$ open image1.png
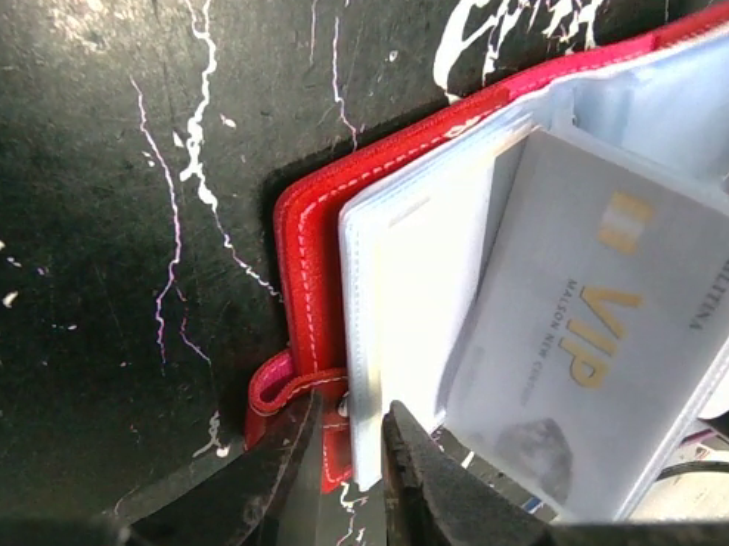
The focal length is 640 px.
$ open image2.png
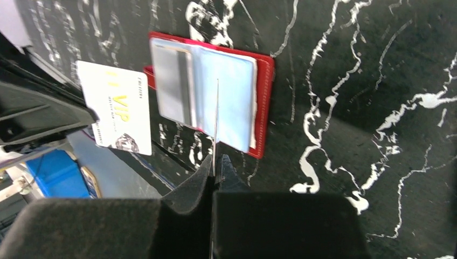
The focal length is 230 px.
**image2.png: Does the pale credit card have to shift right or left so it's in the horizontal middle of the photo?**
right

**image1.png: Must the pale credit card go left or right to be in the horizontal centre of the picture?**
left

